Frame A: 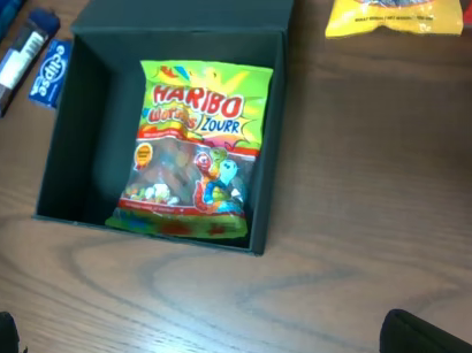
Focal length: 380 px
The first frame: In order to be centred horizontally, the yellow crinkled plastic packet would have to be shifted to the left.
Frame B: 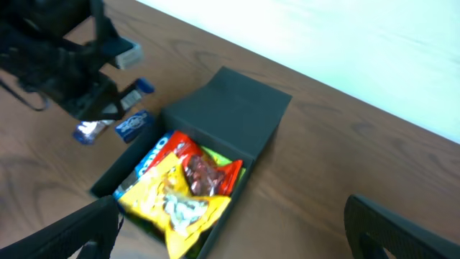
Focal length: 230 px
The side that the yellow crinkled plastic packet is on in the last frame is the left.
